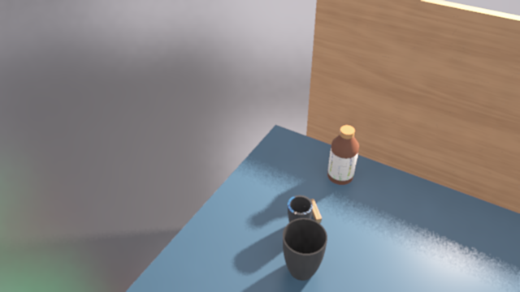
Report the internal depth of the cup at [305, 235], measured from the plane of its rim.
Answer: 105 millimetres
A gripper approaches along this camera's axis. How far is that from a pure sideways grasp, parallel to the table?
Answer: 42°
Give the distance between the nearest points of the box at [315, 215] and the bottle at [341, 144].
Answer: 79 millimetres
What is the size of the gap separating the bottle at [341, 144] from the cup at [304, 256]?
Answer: 202 millimetres
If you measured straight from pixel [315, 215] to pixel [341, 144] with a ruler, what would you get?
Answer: 162 millimetres
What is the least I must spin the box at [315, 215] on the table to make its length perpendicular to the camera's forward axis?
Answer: 77°
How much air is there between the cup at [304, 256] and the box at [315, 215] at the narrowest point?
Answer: 83 millimetres
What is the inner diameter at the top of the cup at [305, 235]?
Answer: 74 millimetres
